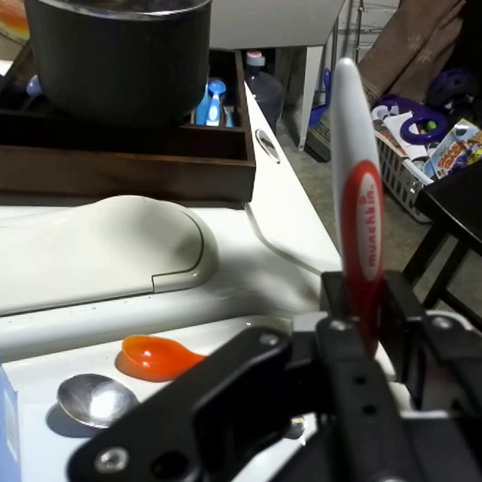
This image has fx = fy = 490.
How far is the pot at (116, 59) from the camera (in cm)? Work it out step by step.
Physical size ≈ 17.8 cm
Edge pixels: (35, 64), (208, 64)
Apparent size = 208 - 35 = 173 px
Depth = focal length × physical size / apparent size = 490 × 17.8 / 173 = 50.4 cm
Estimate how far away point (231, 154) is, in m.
0.584
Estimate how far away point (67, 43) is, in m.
0.464
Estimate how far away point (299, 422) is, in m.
0.377
